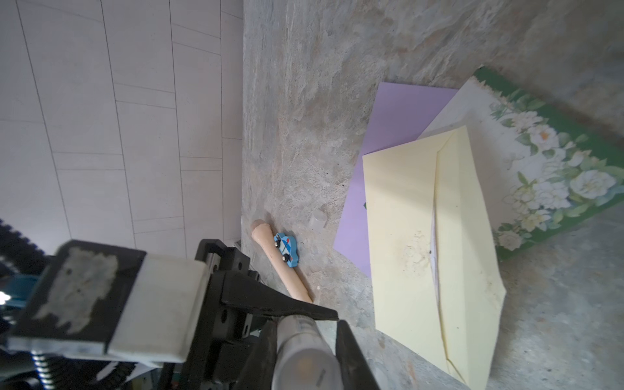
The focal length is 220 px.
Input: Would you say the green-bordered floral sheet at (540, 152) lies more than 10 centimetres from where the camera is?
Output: yes
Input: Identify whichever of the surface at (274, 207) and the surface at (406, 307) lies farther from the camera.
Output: the surface at (274, 207)
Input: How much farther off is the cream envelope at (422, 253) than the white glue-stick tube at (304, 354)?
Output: approx. 14.8 centimetres
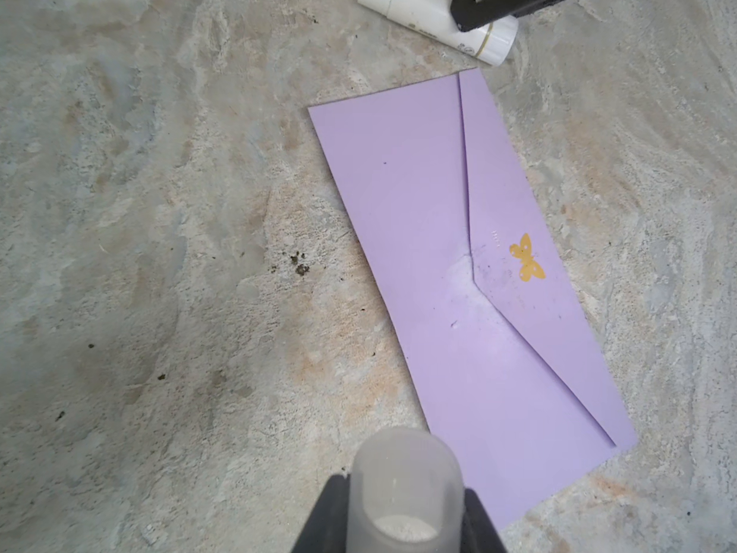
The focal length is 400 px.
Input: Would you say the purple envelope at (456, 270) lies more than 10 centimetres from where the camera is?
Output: yes
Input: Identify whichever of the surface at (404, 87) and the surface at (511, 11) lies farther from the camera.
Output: the surface at (404, 87)
